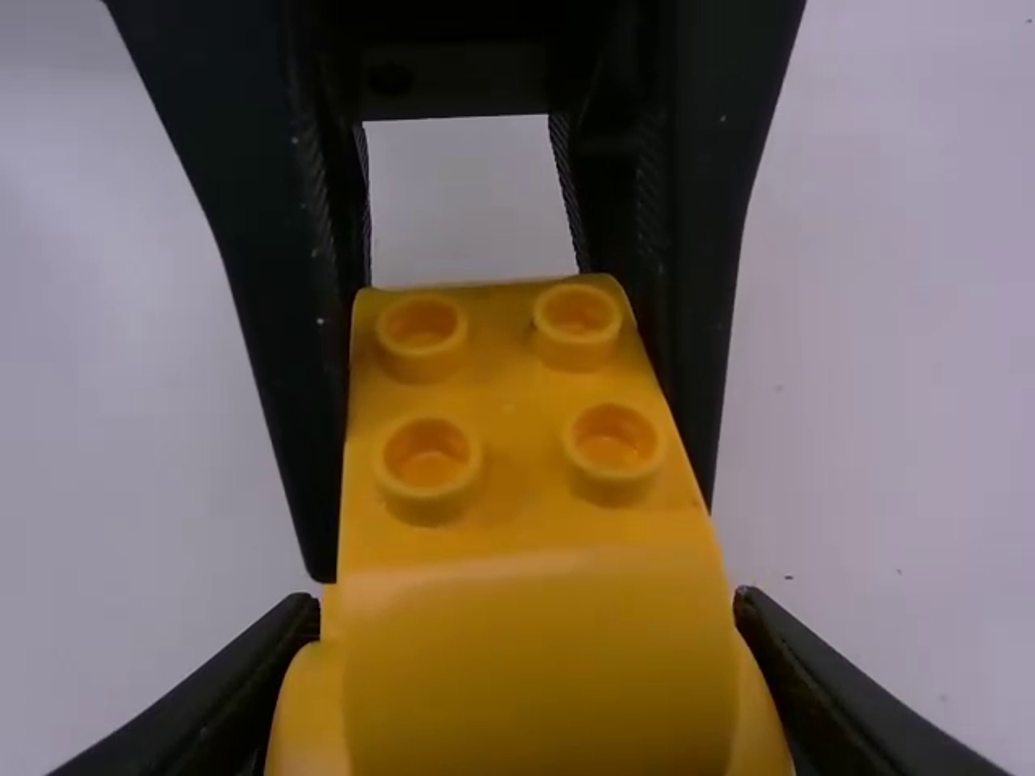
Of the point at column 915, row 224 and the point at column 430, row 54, the point at column 430, row 54 is higher.
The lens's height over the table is 10.8 cm.
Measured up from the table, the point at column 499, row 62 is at 6.5 cm.
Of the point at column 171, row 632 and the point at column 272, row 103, the point at column 171, row 632 is lower.
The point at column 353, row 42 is 7.0 cm above the table.
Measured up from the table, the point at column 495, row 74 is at 6.3 cm.
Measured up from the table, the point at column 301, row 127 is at 7.9 cm.
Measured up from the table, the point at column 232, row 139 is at 7.8 cm.
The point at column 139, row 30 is 8.6 cm above the table.
